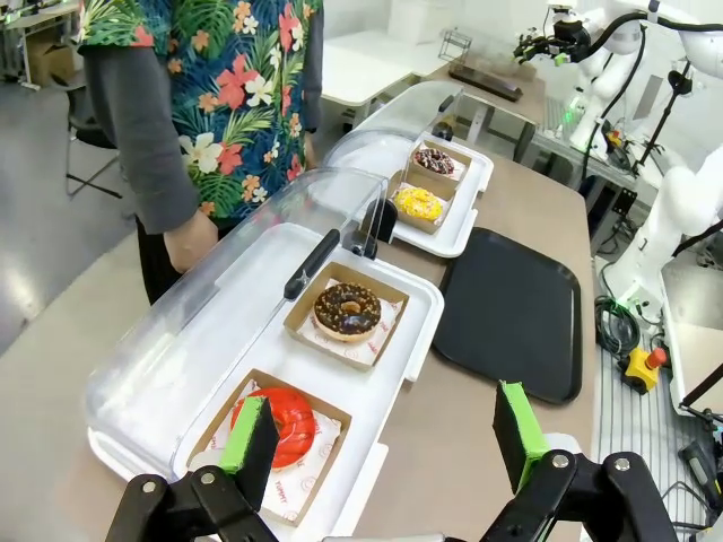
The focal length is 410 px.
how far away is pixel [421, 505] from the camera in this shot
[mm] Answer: The depth is 422 millimetres.
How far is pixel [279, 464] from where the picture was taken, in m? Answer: Somewhere near 0.398 metres.
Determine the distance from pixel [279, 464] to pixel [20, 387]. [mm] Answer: That's roughly 1551 millimetres.
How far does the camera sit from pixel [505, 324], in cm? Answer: 64.2 centimetres.
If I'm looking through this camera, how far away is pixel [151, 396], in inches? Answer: 16.8 inches.
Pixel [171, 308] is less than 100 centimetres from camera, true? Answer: Yes.
